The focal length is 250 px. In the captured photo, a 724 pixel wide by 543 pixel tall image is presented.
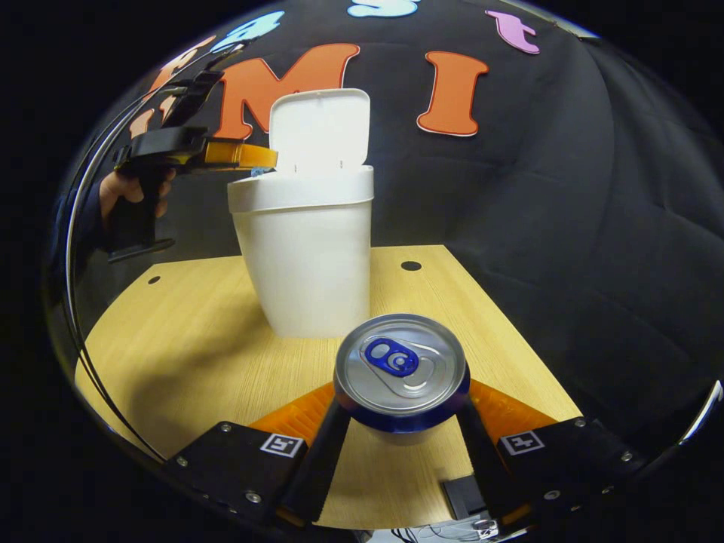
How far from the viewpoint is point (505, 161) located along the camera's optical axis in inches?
19.58

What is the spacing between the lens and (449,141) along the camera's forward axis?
0.48 m

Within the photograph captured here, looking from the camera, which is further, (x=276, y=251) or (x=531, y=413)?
(x=276, y=251)

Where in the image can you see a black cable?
(76, 302)

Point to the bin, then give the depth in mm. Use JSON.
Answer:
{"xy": [310, 256], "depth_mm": 270}

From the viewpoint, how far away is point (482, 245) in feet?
2.28

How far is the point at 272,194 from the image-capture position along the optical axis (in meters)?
0.22

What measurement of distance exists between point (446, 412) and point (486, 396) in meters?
0.04

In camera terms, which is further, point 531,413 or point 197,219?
point 197,219

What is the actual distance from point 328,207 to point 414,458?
308mm

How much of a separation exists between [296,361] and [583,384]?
884 millimetres

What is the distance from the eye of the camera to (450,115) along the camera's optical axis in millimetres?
424

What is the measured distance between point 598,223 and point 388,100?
24.05 inches

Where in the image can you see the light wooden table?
(178, 354)

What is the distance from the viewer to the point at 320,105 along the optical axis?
0.34m

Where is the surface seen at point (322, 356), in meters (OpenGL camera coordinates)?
(-0.060, -0.137, -0.327)

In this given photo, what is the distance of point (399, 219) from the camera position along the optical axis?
0.64 metres

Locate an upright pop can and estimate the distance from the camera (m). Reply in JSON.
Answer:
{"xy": [400, 366], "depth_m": 0.088}

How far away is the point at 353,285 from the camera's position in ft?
1.01

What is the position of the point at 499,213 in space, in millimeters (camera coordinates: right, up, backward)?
(397, 200, -607)

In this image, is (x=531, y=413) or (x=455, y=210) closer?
(x=531, y=413)
